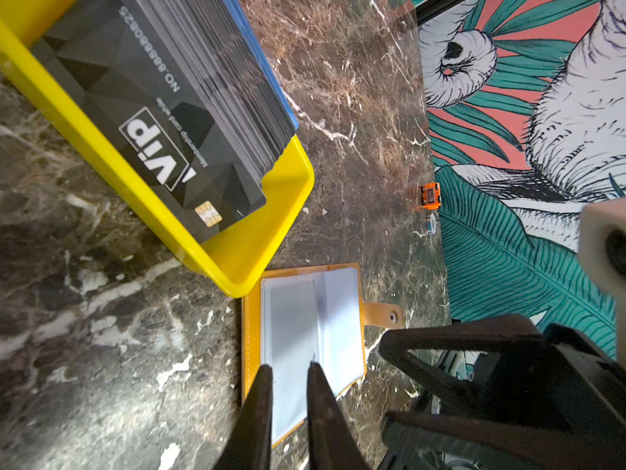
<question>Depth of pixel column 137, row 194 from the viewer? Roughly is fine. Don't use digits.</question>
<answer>nine centimetres</answer>
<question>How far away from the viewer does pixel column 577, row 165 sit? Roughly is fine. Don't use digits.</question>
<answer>fifty-six centimetres</answer>
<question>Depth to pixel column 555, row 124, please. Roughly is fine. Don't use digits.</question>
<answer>fifty-seven centimetres</answer>
